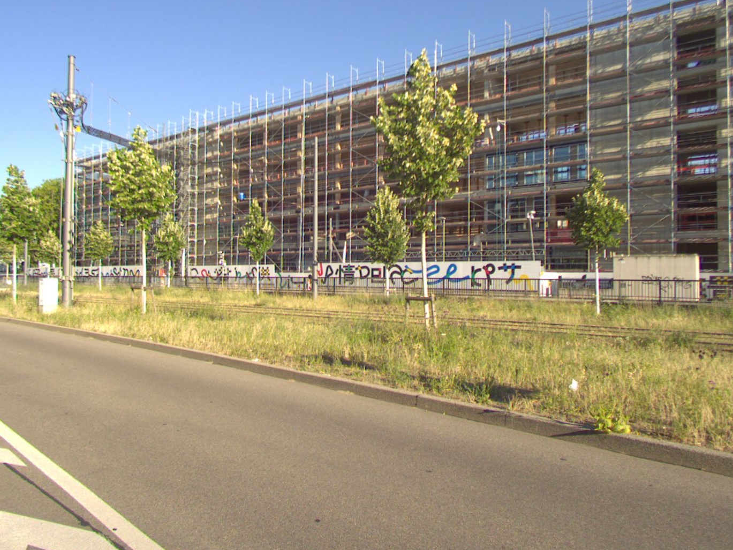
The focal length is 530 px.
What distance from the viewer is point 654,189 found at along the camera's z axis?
40784 mm

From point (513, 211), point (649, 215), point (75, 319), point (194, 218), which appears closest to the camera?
point (75, 319)

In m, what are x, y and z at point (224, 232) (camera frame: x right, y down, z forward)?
(-17.93, -5.15, 65.43)

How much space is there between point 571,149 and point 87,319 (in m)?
39.1

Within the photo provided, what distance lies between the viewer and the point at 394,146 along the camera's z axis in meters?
10.7

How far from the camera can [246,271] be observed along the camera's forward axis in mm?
59092

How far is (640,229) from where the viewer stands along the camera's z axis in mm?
41236

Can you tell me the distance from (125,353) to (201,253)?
6166 centimetres

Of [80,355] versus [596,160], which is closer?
[80,355]

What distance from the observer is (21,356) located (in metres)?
9.13

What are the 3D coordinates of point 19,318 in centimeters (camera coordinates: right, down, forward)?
(-1099, 135, 1586)

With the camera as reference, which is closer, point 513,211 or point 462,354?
point 462,354

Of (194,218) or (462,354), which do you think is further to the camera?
(194,218)

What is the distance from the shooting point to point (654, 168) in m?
40.7

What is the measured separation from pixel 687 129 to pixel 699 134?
7.81 feet

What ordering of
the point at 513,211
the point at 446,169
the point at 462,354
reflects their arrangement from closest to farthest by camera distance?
1. the point at 462,354
2. the point at 446,169
3. the point at 513,211

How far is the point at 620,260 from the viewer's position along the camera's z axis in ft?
119

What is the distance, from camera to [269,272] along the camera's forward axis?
57.1 meters

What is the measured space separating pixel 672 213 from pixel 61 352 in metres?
39.5

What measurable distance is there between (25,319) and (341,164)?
174ft

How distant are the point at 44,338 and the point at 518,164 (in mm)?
40716

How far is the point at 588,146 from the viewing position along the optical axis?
43118 millimetres

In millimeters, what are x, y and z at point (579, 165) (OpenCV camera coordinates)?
(16004, -8100, 42306)
